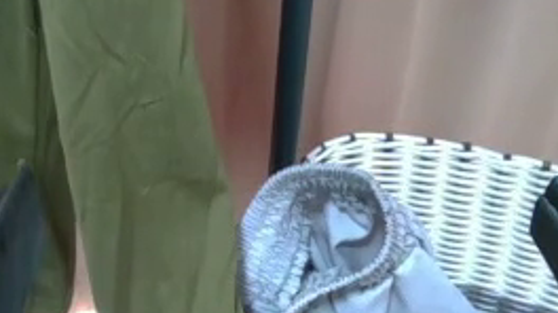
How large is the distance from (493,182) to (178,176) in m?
0.38

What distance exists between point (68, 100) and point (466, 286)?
1.582 feet

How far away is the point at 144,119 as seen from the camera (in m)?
0.33

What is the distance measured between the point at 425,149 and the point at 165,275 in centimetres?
35.7

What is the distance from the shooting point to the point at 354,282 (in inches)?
14.75

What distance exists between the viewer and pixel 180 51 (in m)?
0.32

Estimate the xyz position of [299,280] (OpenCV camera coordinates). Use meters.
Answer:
(0.012, 0.072, 0.392)

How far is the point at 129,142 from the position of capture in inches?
13.00

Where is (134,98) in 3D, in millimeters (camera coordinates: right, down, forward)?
(-68, -26, 324)

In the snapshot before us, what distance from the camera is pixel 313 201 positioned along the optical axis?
0.39 meters

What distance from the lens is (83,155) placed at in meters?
0.33

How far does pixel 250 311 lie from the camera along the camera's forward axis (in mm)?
387

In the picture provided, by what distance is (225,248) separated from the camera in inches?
13.93

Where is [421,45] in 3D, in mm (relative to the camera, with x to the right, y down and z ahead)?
(139, -106, 694)

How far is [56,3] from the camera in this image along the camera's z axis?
0.31 m
